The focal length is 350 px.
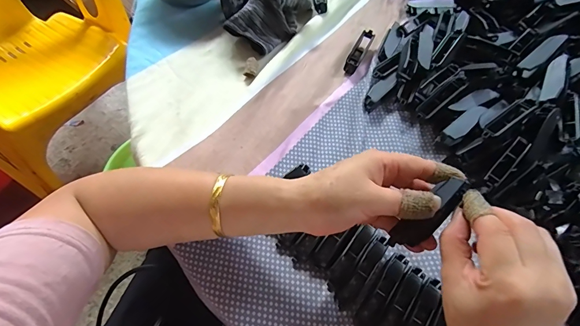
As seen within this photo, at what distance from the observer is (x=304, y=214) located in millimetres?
261

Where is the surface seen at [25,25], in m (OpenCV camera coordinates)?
(-0.889, -0.463, 1.163)

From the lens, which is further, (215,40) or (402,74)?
(215,40)

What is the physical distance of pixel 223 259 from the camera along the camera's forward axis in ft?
1.081

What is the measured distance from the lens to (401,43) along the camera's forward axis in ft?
1.545

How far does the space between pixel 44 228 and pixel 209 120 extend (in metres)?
0.206

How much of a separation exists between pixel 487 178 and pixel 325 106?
19.3 cm

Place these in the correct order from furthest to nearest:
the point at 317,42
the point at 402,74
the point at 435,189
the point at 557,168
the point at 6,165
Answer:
the point at 6,165, the point at 317,42, the point at 402,74, the point at 557,168, the point at 435,189

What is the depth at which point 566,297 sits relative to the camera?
0.198 meters

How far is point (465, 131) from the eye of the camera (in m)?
0.373

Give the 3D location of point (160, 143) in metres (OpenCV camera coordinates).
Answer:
(-0.148, -0.022, 0.397)

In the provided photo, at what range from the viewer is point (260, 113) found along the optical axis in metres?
0.413

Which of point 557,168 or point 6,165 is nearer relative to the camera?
point 557,168

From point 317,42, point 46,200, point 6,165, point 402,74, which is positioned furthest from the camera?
point 6,165

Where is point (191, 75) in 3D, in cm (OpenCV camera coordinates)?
(-12.8, -11.4, 45.0)

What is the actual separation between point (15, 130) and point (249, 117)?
2.875 feet

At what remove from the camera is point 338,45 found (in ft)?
1.588

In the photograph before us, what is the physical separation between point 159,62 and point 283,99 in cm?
18.2

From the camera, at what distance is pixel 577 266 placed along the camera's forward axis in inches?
12.20

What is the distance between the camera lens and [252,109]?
0.416 m

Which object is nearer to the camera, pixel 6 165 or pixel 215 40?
pixel 215 40

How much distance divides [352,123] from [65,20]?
1.143 m

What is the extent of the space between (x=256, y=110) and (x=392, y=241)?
22.4 cm
